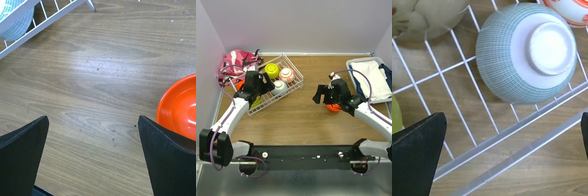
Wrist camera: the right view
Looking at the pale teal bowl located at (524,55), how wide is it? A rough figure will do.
Approximately 10 cm
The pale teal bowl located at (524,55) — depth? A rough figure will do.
Approximately 21 cm
